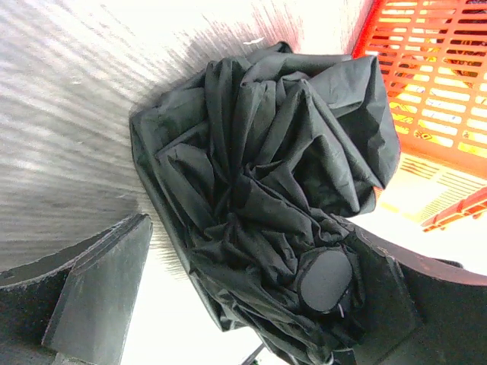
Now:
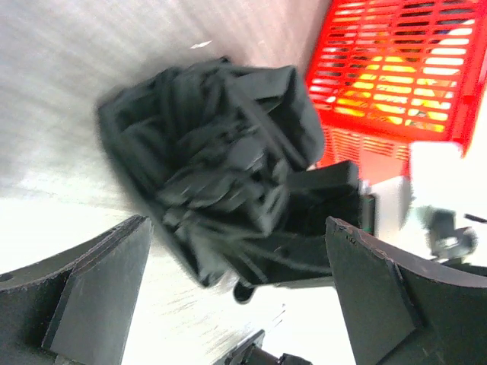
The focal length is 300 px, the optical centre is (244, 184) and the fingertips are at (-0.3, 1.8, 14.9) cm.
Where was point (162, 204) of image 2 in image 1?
[199, 262]
